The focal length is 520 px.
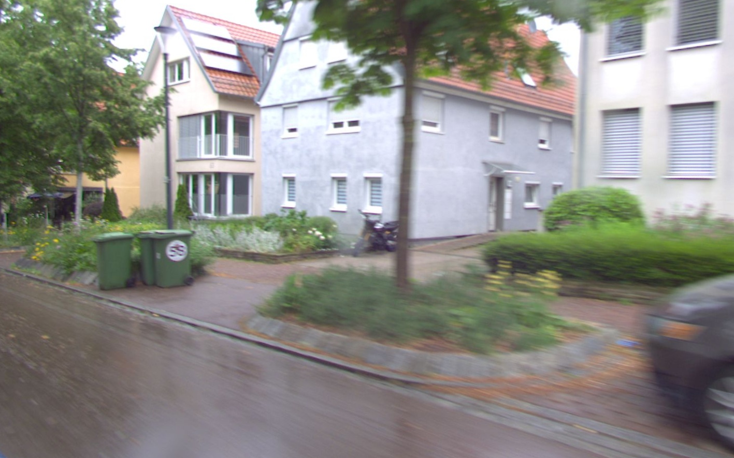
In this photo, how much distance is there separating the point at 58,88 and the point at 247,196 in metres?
15.8

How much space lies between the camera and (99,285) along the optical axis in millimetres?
10327

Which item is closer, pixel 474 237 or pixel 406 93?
pixel 406 93

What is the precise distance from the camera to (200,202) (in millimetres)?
25417

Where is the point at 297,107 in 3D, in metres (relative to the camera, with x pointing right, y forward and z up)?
(-2.64, 19.71, 4.52)

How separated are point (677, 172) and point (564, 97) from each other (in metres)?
14.3

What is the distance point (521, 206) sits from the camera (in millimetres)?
20516

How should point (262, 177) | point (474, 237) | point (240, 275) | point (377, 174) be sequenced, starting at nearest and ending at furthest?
point (240, 275)
point (377, 174)
point (474, 237)
point (262, 177)

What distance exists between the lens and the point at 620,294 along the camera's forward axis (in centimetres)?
738

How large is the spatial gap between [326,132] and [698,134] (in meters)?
11.7

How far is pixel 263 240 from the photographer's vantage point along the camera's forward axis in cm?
1435

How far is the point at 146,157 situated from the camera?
29.1 meters

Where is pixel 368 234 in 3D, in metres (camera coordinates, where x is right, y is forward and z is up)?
(0.06, 14.84, -0.14)

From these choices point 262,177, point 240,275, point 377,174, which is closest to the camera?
point 240,275

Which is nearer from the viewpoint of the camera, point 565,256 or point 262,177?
point 565,256

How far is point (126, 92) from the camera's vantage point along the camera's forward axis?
15722 mm

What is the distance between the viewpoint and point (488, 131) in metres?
18.7

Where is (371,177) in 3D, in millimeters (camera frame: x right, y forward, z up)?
(169, 16902, 1643)

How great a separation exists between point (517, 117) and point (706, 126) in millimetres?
9887

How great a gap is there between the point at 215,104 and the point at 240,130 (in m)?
5.09

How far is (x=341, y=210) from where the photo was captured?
1822 centimetres

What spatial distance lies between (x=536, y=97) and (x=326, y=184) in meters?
9.98

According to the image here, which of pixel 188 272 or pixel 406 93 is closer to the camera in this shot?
pixel 406 93
